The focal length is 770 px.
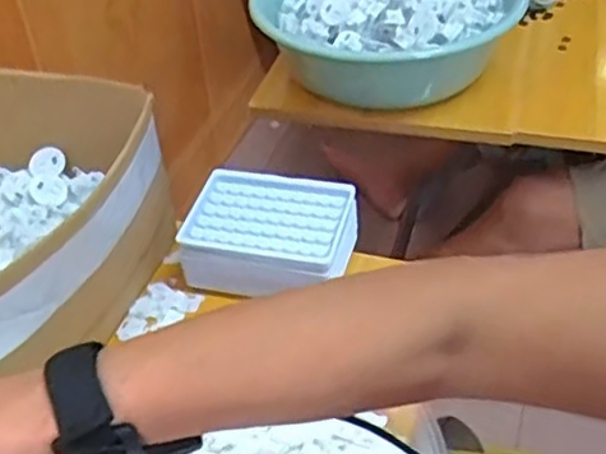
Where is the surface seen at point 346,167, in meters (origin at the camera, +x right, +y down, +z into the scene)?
(0.086, -0.118, 1.546)

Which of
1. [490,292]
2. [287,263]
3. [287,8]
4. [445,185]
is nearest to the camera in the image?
[490,292]

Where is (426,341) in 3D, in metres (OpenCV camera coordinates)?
(0.051, 0.047, 0.317)

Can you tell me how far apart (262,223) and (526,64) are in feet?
1.675

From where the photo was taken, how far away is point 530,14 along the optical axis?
102.0 centimetres

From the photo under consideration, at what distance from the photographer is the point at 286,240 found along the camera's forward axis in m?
0.629

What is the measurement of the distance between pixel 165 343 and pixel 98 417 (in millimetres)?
41

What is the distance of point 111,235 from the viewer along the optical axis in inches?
22.71

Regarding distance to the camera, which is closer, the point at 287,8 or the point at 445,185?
the point at 287,8

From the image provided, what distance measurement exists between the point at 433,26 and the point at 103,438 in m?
0.629

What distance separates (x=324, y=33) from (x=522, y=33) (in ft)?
0.978

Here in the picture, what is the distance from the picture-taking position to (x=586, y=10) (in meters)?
1.029

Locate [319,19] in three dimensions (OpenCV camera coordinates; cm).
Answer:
(1.8, -22.9, 85.9)

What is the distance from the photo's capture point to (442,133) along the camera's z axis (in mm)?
859

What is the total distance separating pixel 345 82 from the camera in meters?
0.823

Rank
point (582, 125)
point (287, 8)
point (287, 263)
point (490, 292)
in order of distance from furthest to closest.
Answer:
point (582, 125)
point (287, 8)
point (287, 263)
point (490, 292)

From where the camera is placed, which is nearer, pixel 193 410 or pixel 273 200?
pixel 193 410

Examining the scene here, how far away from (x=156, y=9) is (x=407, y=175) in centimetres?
54.9

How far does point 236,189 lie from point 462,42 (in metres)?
0.303

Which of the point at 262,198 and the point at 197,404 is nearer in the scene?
the point at 197,404

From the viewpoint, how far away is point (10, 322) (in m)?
0.486

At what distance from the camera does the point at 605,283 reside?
275mm

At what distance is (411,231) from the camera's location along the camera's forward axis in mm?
1563
